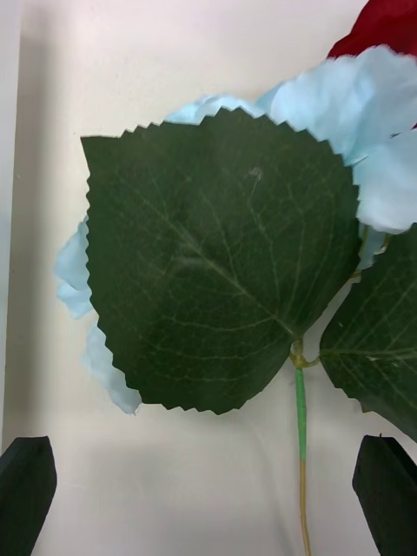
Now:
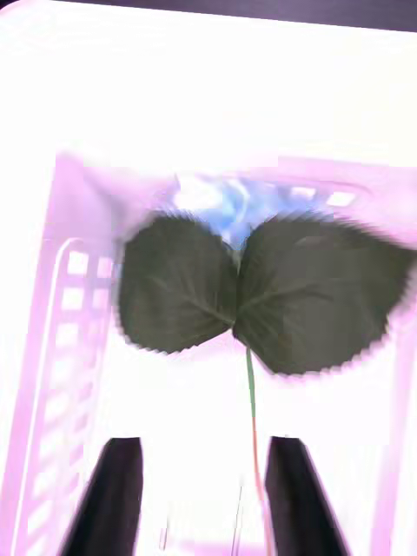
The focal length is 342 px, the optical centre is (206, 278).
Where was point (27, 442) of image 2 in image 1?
out of view
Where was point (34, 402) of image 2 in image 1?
out of view
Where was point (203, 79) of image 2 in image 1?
out of view
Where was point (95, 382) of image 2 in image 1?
out of view
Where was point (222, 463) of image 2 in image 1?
out of view
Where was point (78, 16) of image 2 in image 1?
out of view
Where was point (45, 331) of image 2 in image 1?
out of view
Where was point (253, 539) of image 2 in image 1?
out of view
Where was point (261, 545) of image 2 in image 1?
out of view
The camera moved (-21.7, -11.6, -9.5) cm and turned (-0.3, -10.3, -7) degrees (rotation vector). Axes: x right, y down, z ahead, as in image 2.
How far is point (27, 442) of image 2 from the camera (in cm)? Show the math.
Same point in image 1: out of view, so can't triangulate
Depth ≈ 21.0 cm
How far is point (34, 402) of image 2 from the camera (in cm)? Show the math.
Same point in image 1: out of view, so can't triangulate
Depth ≈ 21.2 cm
